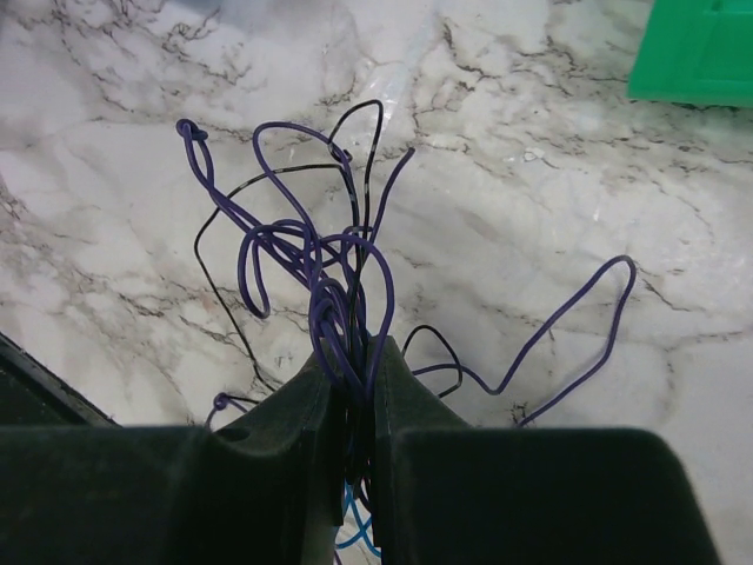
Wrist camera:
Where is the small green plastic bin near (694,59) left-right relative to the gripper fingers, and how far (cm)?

right by 9.2 centimeters

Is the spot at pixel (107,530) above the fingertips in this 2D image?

no

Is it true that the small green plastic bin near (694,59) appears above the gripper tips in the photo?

yes

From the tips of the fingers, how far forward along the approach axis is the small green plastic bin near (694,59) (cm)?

4.5 centimeters

